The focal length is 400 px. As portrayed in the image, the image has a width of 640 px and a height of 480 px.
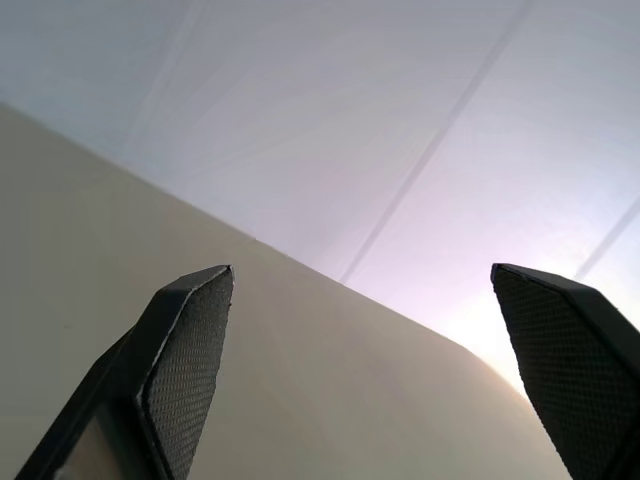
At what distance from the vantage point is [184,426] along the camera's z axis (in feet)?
0.236

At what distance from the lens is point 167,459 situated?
0.211 ft

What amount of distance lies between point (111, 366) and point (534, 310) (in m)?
0.082

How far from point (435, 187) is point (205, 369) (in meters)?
0.761

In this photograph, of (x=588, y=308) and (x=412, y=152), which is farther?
(x=412, y=152)

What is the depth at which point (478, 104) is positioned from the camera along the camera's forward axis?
71.4 cm

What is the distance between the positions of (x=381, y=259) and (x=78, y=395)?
81.4 centimetres

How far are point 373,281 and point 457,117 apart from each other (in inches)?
14.77

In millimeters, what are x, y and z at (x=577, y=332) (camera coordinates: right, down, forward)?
(46, 16, 70)

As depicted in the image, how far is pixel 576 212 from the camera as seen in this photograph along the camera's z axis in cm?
80.3

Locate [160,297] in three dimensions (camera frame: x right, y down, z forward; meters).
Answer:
(-0.030, 0.011, 0.075)

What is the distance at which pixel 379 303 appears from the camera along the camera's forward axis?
90.7 centimetres

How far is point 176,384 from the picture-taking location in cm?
6.8

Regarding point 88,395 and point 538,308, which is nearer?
point 88,395

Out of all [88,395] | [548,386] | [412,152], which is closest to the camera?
[88,395]

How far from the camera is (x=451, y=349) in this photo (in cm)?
93.7

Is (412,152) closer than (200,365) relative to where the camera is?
No

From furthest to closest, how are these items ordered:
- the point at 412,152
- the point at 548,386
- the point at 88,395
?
the point at 412,152 > the point at 548,386 > the point at 88,395

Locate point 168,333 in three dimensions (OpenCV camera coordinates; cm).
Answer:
(-2.5, 1.5, 6.5)

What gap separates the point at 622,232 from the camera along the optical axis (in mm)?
820

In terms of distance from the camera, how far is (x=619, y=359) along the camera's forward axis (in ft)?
0.201

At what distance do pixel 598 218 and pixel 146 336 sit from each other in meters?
0.963
